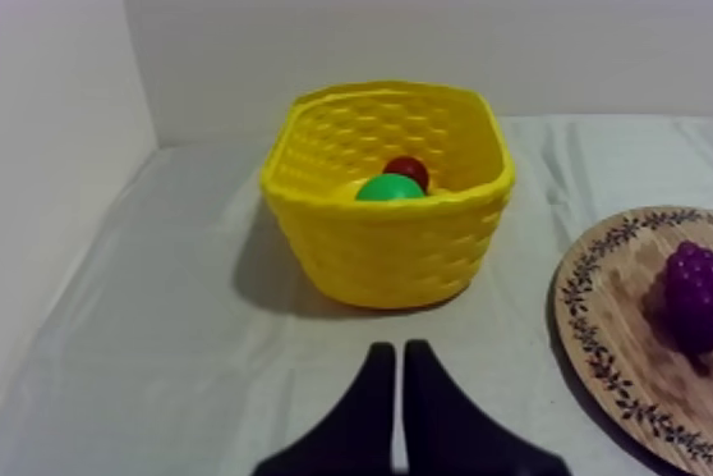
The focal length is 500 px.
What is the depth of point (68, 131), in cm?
48.6
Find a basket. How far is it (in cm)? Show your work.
Pixel: (386, 243)
Edge pixels: (263, 195), (510, 195)
Size in the image = 510 − 263 = 247 px
Physical size ≈ 18.2 cm
Distance from the camera = focal length × physical size / size in the image = 500 × 18.2 / 247 = 36.8 cm
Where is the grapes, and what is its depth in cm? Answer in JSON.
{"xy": [703, 297], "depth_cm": 30.0}
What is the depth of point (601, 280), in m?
0.378
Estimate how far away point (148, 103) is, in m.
0.686
